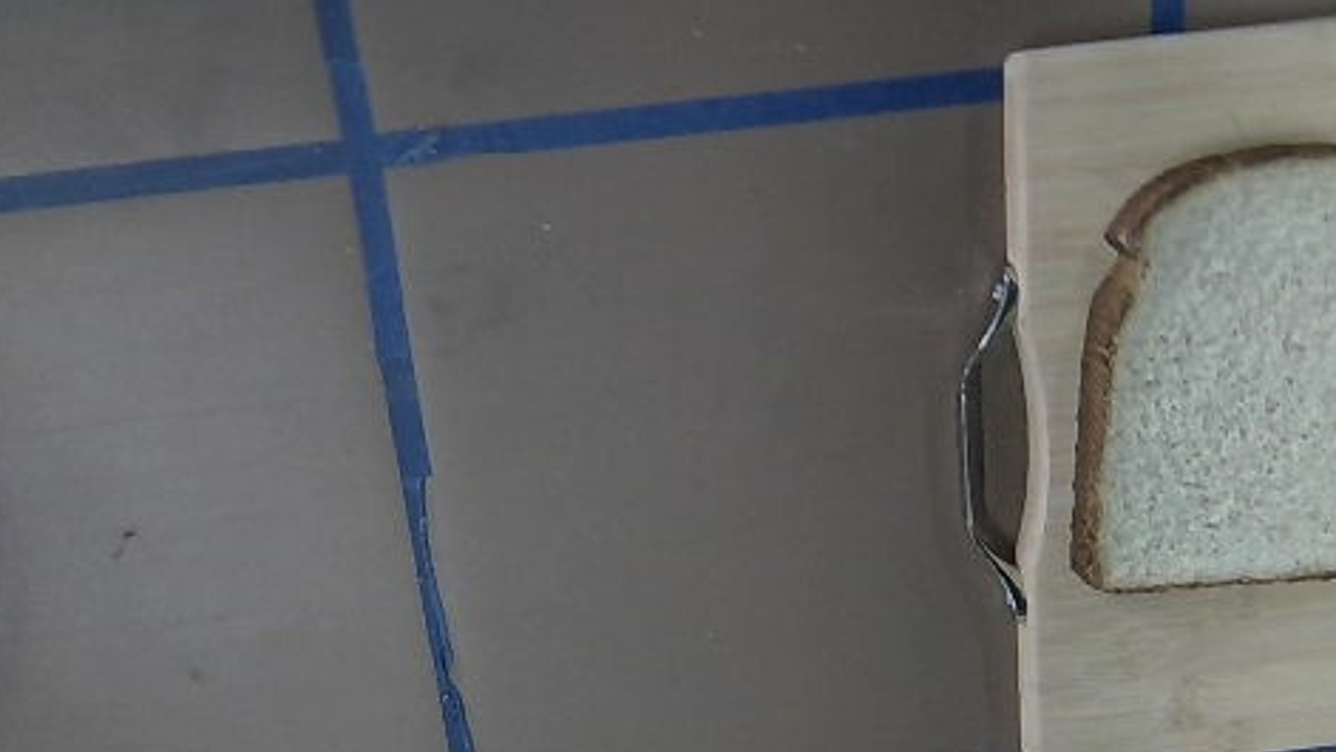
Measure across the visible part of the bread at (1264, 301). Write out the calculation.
Actual size ≈ 13.2 cm
Opposite edges: (1251, 578), (1272, 145)
Apparent size = √((1272 − 1251)² + (578 − 145)²) = 434 px
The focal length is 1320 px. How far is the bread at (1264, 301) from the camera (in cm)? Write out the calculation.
Distance from the camera = focal length × actual size ÷ apparent size = 1320 × 13.2 ÷ 434 = 40.1 cm
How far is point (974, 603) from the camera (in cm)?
43.7
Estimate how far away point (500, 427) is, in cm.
41.0
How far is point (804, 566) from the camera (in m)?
0.43
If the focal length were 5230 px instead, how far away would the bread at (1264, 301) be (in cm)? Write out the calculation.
Distance from the camera = focal length × actual size ÷ apparent size = 5230 × 13.2 ÷ 434 = 159.1 cm
